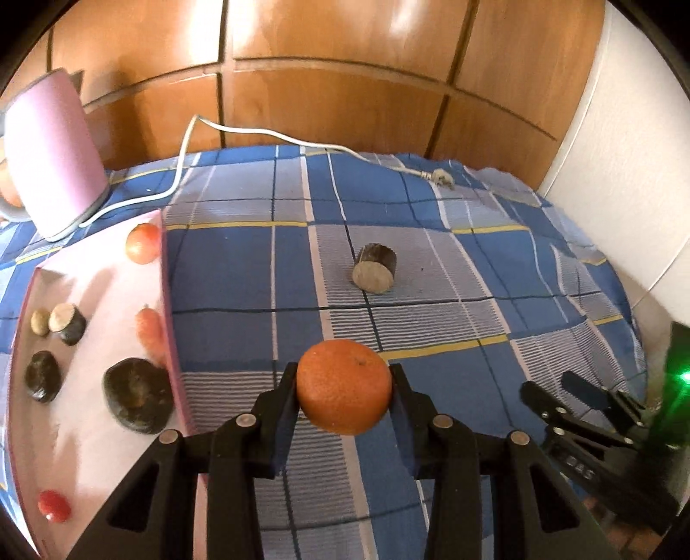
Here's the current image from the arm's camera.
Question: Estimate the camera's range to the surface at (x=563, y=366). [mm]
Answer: 203 mm

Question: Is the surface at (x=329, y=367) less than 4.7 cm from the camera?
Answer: No

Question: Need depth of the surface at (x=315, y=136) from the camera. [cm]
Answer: 39.2 cm

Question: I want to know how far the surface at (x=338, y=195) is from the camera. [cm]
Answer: 31.1 cm

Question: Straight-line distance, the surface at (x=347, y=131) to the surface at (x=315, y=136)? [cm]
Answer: 5.7 cm

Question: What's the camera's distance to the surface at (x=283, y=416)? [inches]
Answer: 3.1 in

